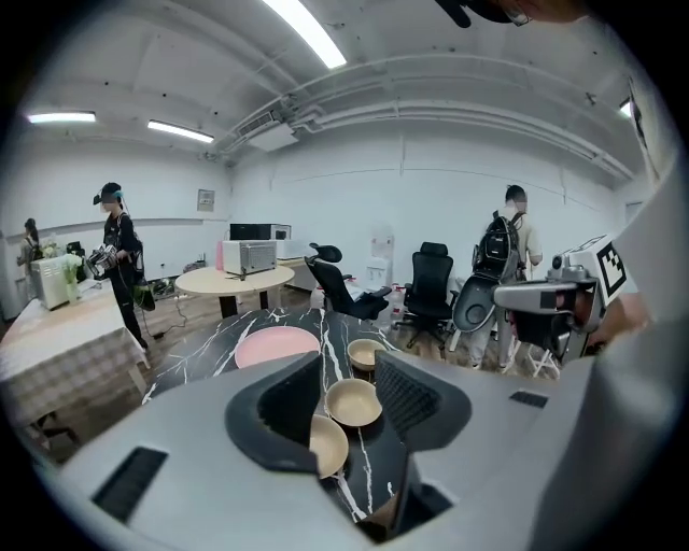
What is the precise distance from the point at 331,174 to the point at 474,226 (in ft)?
7.395

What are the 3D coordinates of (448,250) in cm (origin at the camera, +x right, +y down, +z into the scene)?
(133.9, -32.1, 186.8)

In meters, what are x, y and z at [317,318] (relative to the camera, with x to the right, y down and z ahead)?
(-0.124, 0.195, 0.714)

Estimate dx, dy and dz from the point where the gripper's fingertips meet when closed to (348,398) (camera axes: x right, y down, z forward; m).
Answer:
(0.001, 0.231, 0.208)

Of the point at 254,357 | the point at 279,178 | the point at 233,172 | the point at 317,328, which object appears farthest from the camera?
the point at 233,172

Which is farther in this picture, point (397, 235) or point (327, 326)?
point (397, 235)

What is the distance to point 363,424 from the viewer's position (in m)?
0.258

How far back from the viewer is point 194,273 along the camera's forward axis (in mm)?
1084

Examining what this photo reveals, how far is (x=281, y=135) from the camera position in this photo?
214.0cm

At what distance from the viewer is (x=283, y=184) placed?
2852 mm

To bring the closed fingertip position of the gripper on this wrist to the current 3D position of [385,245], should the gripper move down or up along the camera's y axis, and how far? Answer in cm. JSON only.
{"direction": "up", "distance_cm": 43.5}

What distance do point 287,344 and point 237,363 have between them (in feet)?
0.587

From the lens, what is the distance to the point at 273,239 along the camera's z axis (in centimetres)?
219.8

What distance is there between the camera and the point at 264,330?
51.2 cm

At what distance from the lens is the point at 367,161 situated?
213.9 centimetres

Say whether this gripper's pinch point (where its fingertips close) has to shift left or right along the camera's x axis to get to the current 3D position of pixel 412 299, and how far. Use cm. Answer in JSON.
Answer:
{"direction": "right", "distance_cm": 80.2}

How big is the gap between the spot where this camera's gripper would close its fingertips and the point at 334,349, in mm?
450

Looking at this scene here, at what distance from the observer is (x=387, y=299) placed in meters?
1.951

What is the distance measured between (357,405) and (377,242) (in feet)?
6.436

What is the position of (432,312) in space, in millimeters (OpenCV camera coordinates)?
(900, 386, 1520)

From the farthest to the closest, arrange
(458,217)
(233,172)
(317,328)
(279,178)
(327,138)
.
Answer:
(233,172) → (279,178) → (327,138) → (458,217) → (317,328)

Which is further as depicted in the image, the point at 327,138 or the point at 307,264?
the point at 327,138

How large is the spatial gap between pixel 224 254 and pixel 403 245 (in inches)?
80.44

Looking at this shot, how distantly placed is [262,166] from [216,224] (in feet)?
6.578

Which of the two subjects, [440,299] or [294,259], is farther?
[294,259]

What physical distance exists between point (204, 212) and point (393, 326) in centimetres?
491.7

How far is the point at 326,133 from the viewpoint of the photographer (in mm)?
2330
